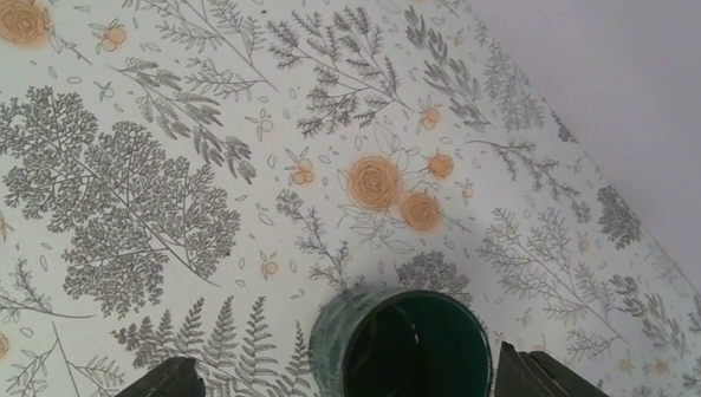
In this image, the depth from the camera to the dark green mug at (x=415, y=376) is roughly 34cm.
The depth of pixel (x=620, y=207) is 43cm.
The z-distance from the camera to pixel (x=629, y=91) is 36cm.
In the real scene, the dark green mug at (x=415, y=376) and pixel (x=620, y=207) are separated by 24cm, point to point.
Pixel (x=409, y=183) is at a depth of 37cm.
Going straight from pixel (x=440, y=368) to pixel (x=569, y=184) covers 20cm.
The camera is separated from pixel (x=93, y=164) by 30cm.
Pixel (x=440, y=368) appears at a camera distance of 32cm.
